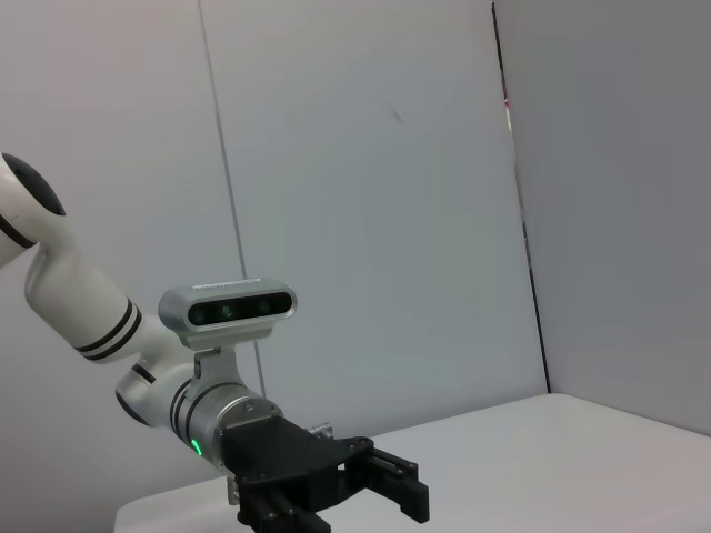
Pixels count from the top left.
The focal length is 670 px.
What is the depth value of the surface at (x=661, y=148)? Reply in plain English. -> The depth is 79.1 centimeters.
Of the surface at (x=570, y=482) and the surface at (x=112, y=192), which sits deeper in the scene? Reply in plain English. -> The surface at (x=112, y=192) is the farther one.
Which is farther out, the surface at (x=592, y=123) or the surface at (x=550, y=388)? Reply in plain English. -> The surface at (x=550, y=388) is further away.
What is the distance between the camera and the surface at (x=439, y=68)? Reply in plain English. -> 99.8 centimeters or so.
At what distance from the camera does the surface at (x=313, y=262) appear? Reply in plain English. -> 95.3 centimeters, roughly.
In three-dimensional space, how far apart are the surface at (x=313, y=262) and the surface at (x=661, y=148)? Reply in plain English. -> Looks like 46.7 centimeters.
